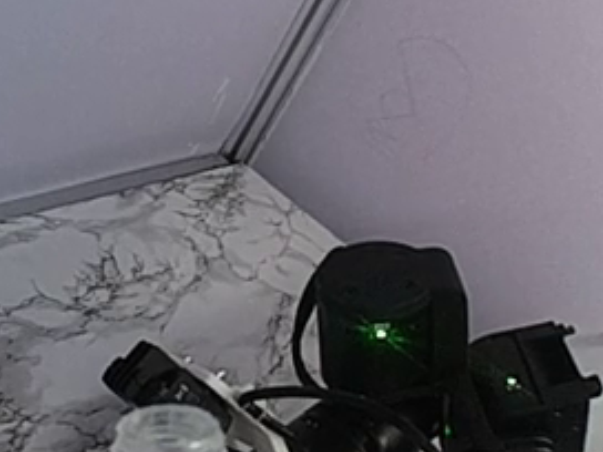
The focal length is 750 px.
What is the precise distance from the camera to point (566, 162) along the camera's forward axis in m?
0.790

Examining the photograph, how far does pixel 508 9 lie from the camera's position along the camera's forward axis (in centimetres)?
78.0

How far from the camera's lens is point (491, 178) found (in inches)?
32.65

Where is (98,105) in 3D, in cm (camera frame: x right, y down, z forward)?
(-18.1, -10.8, 64.6)

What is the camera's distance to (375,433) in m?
0.364

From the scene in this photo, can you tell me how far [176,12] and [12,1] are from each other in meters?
0.202

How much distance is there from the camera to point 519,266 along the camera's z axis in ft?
2.745

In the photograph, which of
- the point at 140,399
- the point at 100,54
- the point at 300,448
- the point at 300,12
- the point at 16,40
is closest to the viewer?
the point at 140,399

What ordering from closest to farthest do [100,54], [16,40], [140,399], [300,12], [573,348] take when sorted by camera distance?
[140,399], [573,348], [16,40], [100,54], [300,12]

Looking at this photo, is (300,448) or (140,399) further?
(300,448)

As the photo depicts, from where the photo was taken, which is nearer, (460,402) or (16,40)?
(460,402)

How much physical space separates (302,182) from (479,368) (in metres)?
0.565

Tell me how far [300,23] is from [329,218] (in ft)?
0.781

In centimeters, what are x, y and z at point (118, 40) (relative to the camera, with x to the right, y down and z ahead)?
(-15.3, -15.7, 60.5)

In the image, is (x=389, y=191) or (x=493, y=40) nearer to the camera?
(x=493, y=40)

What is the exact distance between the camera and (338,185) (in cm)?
90.8

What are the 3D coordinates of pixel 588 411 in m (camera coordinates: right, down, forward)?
(0.148, 0.093, 0.357)

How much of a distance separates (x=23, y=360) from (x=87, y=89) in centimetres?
26.0

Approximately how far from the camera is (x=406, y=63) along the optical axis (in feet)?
2.761

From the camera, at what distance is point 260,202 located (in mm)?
835

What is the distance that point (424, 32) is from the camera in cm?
82.6

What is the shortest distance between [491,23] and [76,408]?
0.597m

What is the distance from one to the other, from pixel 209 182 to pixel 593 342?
1.653 ft
